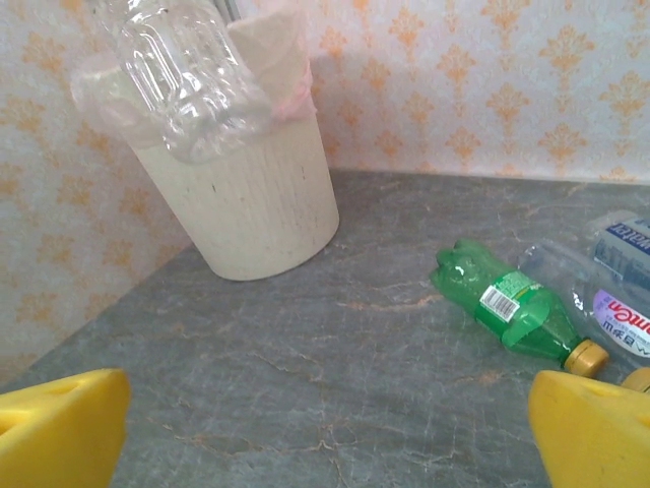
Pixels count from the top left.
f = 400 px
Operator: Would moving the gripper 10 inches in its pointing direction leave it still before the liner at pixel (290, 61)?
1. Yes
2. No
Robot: 1.
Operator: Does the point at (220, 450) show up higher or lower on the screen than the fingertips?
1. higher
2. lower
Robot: 2.
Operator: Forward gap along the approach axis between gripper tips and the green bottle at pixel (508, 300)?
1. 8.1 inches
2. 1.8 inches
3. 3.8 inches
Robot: 1.
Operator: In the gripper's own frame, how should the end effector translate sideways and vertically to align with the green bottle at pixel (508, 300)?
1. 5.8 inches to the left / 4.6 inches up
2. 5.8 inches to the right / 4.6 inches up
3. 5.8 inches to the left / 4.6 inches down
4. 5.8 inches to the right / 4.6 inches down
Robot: 4.
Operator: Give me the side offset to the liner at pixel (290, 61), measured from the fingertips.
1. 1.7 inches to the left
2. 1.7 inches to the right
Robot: 1.
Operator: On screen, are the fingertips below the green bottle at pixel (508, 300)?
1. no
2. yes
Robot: 2.
